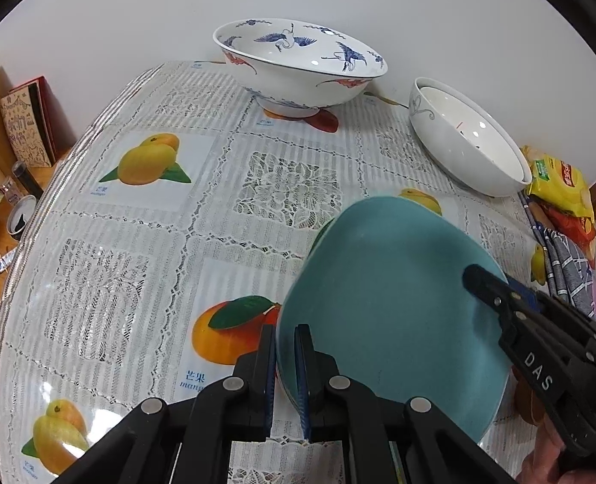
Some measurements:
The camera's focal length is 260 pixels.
distance camera to the point at (x=139, y=124): 21.7 cm
distance camera to the point at (x=199, y=387): 12.7 cm
distance camera to the point at (x=292, y=200): 20.3 cm
